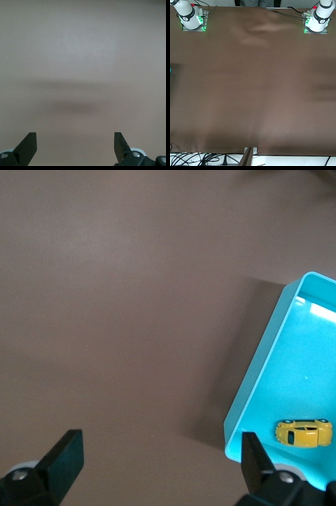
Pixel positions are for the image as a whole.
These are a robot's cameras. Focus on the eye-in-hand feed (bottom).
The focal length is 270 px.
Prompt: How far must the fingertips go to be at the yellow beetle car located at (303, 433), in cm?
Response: roughly 42.5cm

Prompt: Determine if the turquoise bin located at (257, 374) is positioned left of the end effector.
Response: no

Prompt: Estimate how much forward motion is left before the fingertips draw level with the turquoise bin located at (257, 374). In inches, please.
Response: I'd say 10.6in.

